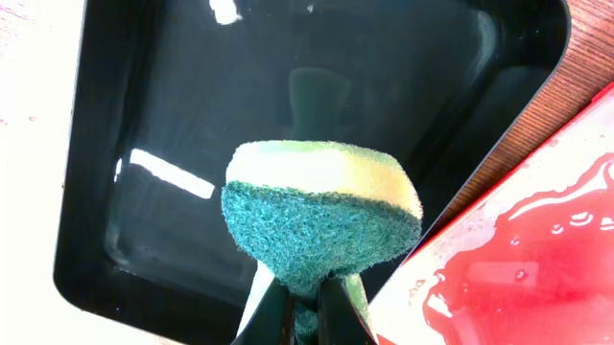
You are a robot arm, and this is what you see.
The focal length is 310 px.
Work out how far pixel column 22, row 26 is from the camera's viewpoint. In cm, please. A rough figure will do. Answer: The depth is 17 centimetres.
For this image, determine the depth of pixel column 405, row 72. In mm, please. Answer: Depth: 168 millimetres.
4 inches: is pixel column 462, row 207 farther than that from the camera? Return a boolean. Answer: true
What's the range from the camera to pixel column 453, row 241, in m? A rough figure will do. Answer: Depth: 0.21 metres.
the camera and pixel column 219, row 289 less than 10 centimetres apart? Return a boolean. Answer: false
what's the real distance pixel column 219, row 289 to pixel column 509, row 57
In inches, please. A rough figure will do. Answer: Approximately 10 inches.
